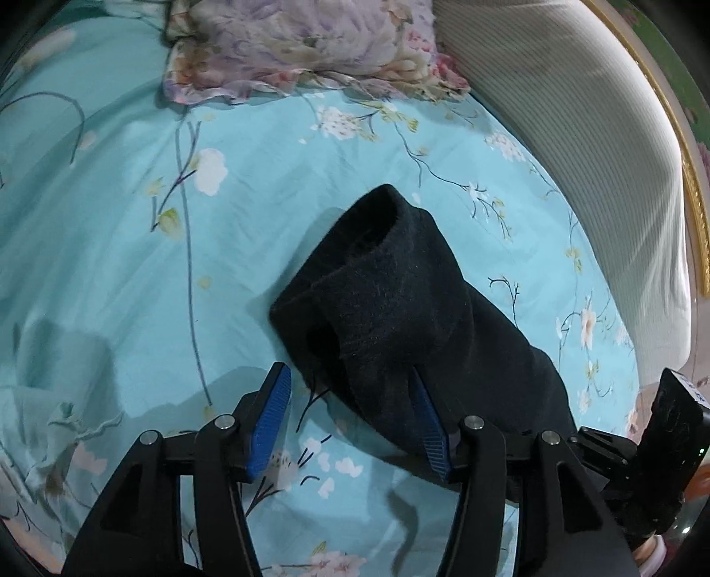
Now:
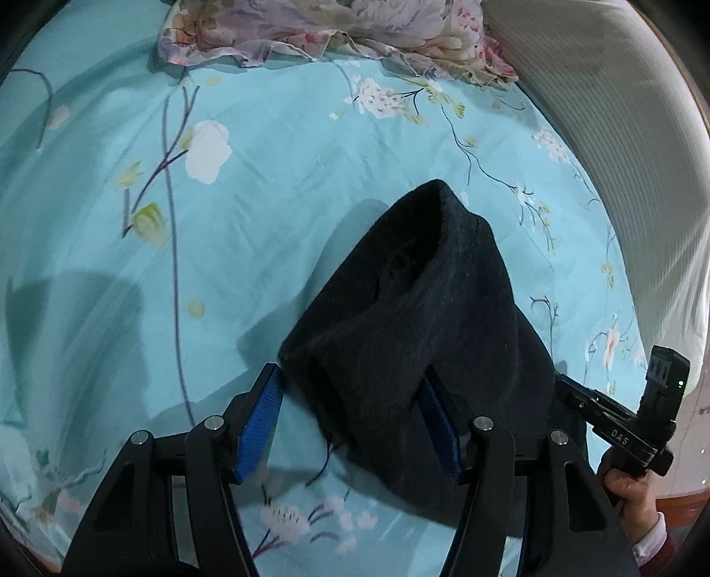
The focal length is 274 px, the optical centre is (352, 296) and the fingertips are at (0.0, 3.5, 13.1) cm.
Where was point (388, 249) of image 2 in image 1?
[350, 240]
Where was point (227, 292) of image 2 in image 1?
[229, 270]
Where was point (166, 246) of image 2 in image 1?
[182, 239]
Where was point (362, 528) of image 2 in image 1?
[343, 473]
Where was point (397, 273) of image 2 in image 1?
[358, 254]
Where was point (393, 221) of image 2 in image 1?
[352, 217]
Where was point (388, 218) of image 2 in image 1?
[348, 216]
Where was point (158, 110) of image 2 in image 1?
[171, 139]
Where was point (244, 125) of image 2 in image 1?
[236, 151]
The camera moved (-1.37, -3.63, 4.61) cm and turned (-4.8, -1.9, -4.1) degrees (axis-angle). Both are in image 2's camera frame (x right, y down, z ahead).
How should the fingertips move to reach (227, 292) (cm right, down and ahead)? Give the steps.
In image 1: (229, 270)
Lens distortion: small
Corrected for the turn = (229, 270) rotated by (4.8, 1.9, 4.1) degrees = (241, 239)
Shift in y = 239 - 292 = -53 px
Pixels from centre = 239 - 296 = -57 px
Depth = (focal length * move down - pixels from centre * move ahead) / shift = (274 * (-3.63) - (-57) * 4.61) / (-53) = (-994.62 - (-262.77)) / (-53) = -731.85 / (-53) = 13.8 cm
Right of the camera: about -6.8 cm
Down from the camera: about -0.2 cm
Offset = (right, down, depth) - fingertips = (-6.8, -0.2, 13.8) - (0.0, 3.5, 13.1) = (-6.8, -3.7, 0.7) cm
Between the fingers? no
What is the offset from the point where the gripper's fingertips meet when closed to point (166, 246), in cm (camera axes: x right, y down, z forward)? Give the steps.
In image 1: (182, 239)
Lens distortion: too large to triangulate
Depth by eye: about 11.9 cm
Right of the camera: about -9.8 cm
Down from the camera: about -2.6 cm
Offset = (right, down, depth) - fingertips = (-9.8, -2.6, 11.9) - (0.0, 3.5, 13.1) = (-9.8, -6.1, -1.2) cm
Between the fingers? no
